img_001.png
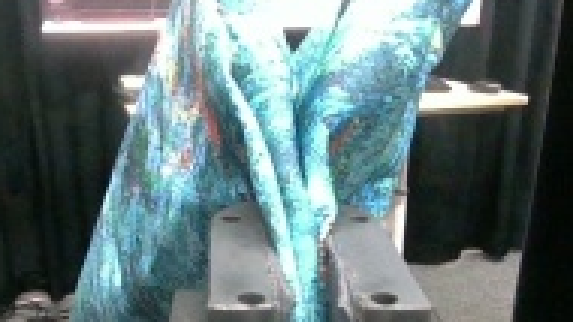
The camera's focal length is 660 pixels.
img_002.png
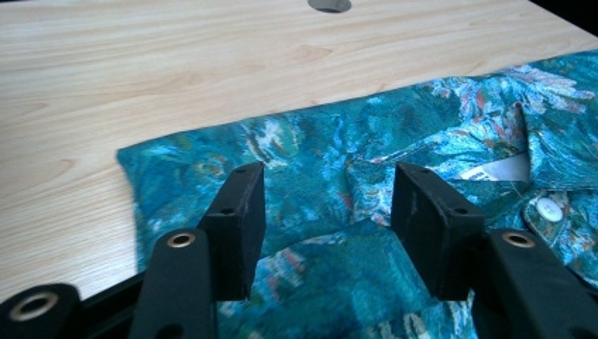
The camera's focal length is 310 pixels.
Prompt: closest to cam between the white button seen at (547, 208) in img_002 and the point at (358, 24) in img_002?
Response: white button seen at (547, 208) in img_002

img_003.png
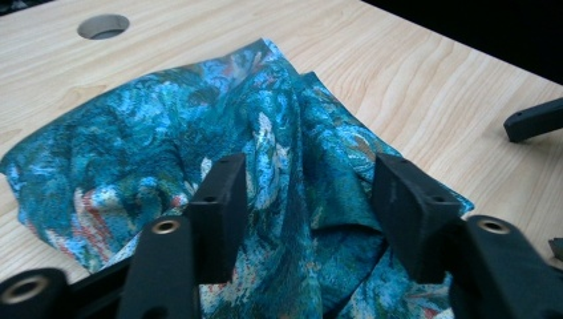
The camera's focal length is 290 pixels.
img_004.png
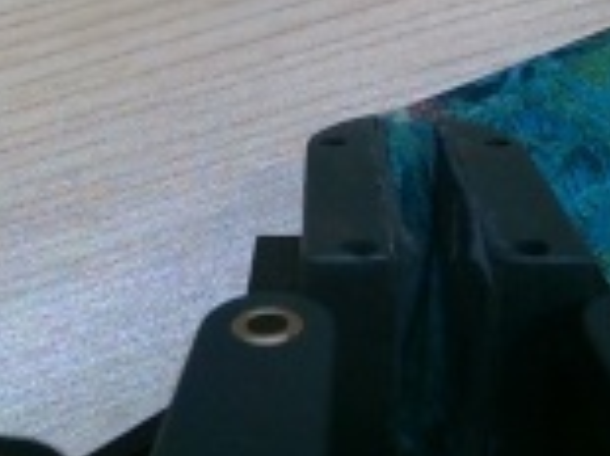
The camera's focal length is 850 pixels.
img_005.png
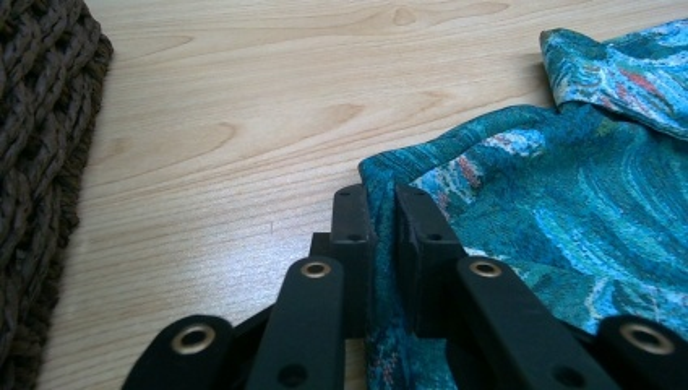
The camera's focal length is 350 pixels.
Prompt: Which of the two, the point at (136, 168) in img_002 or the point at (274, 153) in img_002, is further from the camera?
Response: point at (274, 153) in img_002

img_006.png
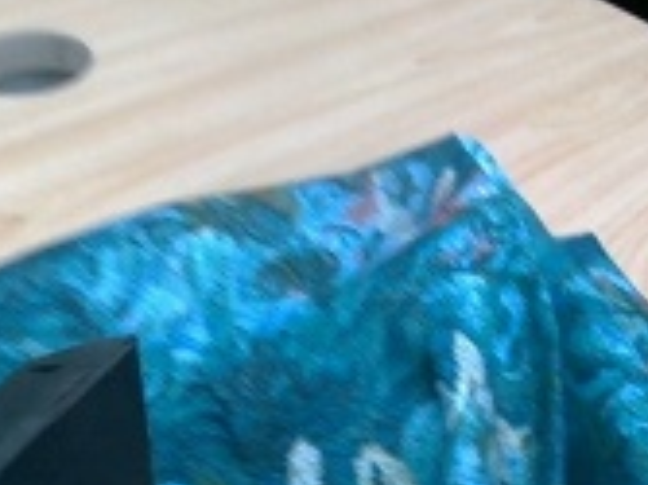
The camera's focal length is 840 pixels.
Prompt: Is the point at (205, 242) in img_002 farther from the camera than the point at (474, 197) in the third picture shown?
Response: No

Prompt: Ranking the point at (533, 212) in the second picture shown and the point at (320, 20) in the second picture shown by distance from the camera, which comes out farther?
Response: point at (320, 20) in the second picture shown

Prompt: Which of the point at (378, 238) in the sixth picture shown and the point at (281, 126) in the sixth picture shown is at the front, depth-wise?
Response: point at (378, 238) in the sixth picture shown

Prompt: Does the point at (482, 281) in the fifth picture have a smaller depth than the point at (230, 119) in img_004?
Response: Yes

